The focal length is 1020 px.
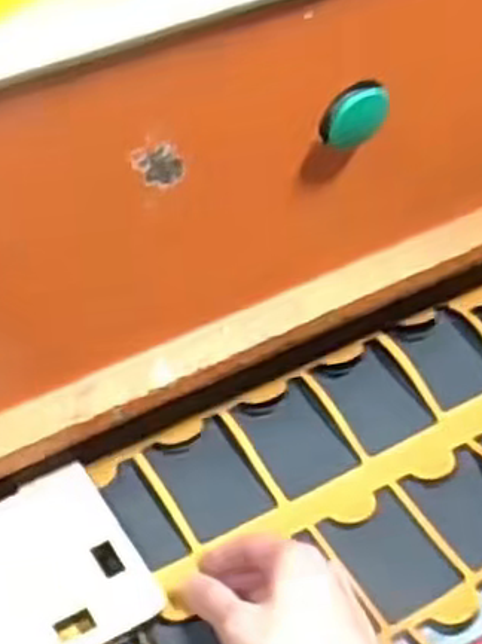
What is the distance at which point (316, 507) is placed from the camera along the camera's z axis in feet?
2.364

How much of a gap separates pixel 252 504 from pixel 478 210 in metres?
0.265

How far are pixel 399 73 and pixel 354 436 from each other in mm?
273

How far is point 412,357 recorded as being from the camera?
0.811m

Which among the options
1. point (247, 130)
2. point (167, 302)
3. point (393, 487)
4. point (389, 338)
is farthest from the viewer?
point (389, 338)

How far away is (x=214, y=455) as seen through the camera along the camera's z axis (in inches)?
29.04

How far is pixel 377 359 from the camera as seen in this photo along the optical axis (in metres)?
0.803

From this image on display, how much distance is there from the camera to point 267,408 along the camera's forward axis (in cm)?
76.4

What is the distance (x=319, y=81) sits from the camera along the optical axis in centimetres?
56.6

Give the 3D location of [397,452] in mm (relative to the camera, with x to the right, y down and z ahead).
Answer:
(113, 96, 752)

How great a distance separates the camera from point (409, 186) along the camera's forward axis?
68.8cm

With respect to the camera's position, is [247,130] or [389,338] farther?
[389,338]

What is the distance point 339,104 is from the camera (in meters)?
0.587

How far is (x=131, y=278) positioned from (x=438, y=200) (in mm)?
234

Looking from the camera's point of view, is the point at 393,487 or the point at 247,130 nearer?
the point at 247,130

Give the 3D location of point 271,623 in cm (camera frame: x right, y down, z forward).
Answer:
(1.6, 16.0, 53.3)

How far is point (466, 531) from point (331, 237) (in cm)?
22.9

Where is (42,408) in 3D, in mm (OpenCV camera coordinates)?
(-126, 55, 632)

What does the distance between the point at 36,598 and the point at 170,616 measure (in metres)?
0.087

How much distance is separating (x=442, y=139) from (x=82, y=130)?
27.3cm

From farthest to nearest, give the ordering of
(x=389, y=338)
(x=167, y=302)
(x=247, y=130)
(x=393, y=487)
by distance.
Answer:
(x=389, y=338), (x=393, y=487), (x=167, y=302), (x=247, y=130)

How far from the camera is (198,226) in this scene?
60.2 centimetres
